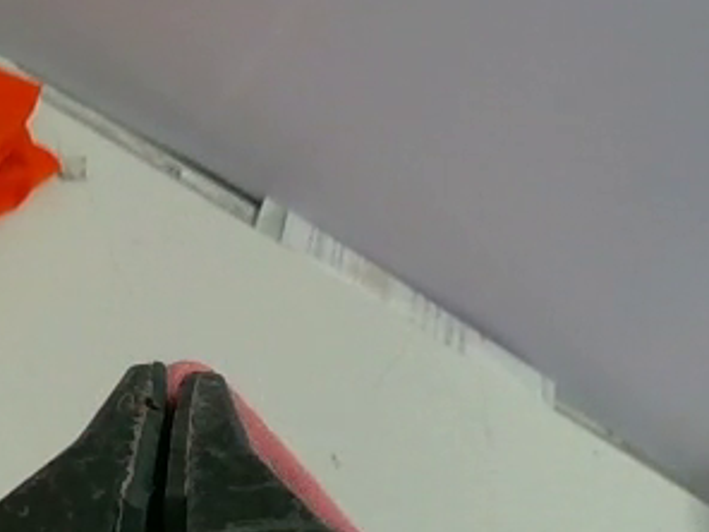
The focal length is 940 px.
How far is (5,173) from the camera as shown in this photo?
56.3cm

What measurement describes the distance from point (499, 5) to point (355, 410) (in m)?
0.293

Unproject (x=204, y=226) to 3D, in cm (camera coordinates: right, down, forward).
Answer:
(-11.1, -2.9, 68.6)

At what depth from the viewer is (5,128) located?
0.565m

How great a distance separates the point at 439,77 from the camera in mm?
691

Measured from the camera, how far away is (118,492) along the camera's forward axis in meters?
0.091

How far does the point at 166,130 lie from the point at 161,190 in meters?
0.076

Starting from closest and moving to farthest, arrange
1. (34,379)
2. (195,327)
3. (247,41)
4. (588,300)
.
(34,379) < (195,327) < (247,41) < (588,300)

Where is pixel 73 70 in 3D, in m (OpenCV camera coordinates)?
(-0.215, -0.149, 0.699)

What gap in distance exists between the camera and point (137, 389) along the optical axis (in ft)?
0.424

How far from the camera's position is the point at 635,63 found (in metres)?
0.676

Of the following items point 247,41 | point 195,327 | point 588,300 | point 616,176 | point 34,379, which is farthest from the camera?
point 588,300

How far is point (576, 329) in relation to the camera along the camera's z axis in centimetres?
84.9

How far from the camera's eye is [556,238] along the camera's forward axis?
78.4 cm

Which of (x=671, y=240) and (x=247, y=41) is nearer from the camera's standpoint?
(x=247, y=41)

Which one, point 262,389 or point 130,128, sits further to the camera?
point 130,128

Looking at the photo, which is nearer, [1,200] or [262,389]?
[1,200]

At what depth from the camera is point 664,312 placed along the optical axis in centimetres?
82.9

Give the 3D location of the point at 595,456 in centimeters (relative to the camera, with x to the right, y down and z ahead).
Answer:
(20.3, 16.3, 83.9)

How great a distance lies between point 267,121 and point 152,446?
635 millimetres

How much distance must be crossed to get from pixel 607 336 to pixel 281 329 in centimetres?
32.3

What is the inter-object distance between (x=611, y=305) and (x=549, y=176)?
148mm

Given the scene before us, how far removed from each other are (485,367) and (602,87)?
25.0cm
